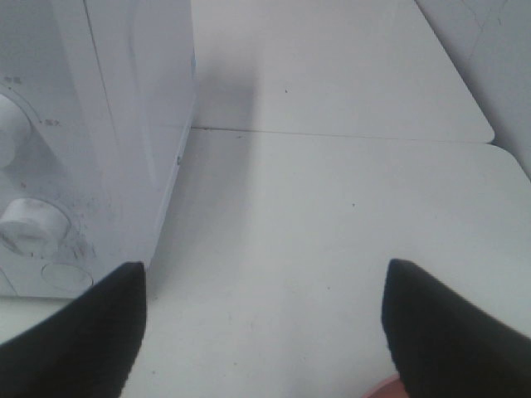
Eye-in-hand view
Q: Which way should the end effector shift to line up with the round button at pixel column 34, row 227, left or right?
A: left
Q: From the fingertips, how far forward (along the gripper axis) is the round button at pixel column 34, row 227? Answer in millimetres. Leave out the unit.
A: 117
